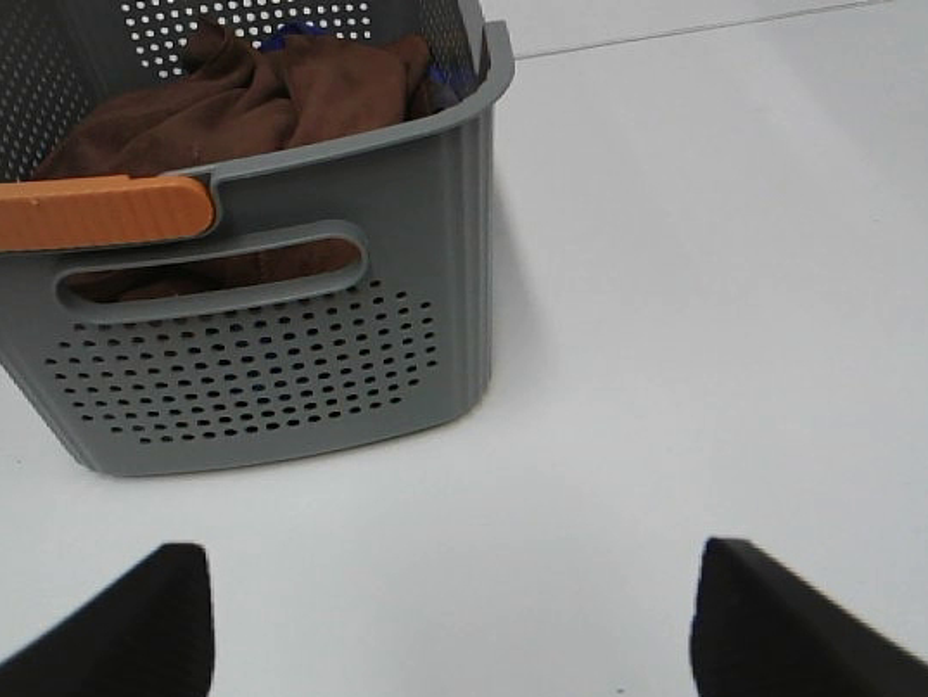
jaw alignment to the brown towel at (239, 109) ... 115 mm left, 41 mm up.
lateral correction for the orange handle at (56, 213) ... Left.
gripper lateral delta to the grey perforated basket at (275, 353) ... 75 mm left.
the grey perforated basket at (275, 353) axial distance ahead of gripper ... 261 mm.
